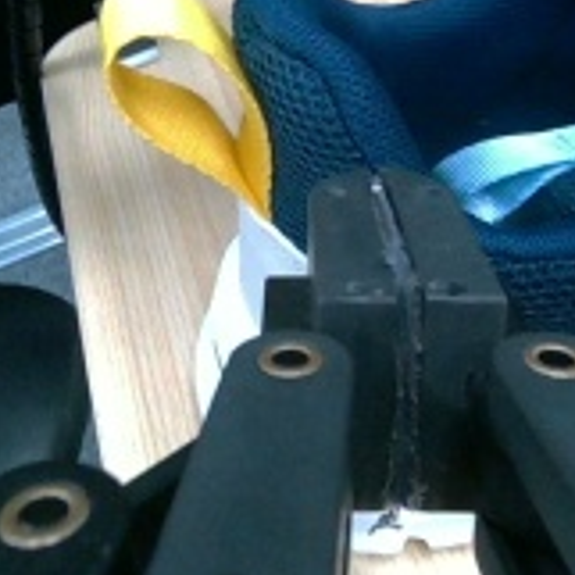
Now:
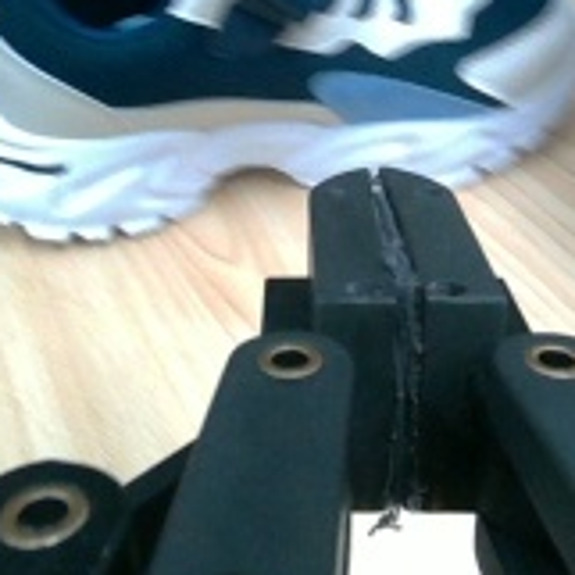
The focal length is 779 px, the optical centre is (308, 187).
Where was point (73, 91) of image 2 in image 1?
hidden
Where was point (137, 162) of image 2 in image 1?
hidden
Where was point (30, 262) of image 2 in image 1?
hidden
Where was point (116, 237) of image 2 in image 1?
hidden
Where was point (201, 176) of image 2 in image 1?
out of view
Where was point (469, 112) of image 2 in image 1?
out of view
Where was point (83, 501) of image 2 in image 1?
on the gripper
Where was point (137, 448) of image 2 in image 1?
out of view
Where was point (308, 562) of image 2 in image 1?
on the gripper
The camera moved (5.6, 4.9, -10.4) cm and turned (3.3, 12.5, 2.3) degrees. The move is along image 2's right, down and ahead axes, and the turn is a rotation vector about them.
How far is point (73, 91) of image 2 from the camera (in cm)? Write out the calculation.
Match in image 1: hidden, so can't triangulate
Estimated depth ~ 23.5 cm
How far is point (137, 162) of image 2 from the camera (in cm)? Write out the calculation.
Match in image 1: hidden, so can't triangulate
Estimated depth ~ 25.6 cm
